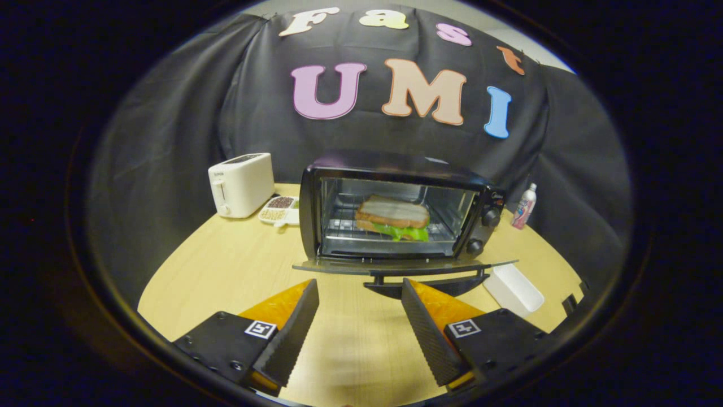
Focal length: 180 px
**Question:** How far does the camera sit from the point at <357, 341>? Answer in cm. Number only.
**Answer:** 18.2

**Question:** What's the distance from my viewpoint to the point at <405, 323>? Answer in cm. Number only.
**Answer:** 21.5

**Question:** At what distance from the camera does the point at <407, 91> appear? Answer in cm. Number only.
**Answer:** 56.9

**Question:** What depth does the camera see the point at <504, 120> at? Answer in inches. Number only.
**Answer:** 23.6

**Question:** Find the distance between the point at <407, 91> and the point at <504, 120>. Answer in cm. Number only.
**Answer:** 51.2

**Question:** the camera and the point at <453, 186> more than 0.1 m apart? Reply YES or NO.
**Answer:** YES

